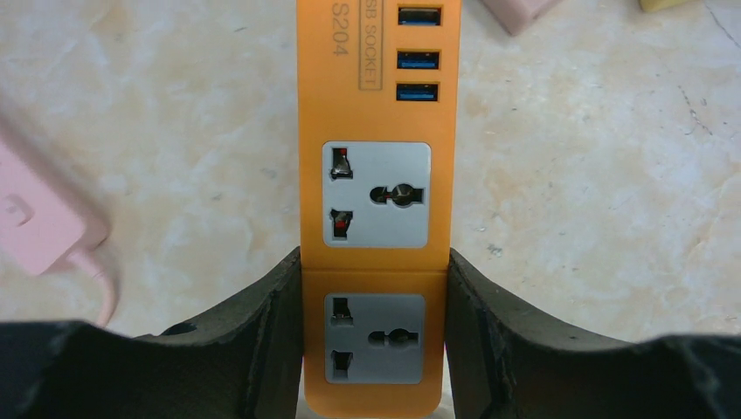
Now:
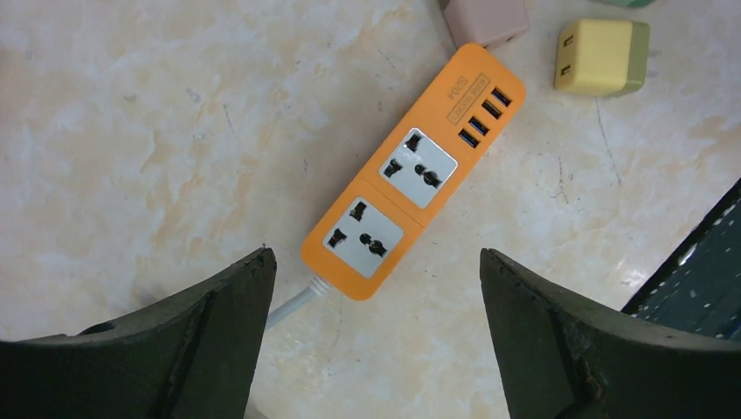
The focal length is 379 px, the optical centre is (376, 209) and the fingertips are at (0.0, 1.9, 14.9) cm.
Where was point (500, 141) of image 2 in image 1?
[595, 96]
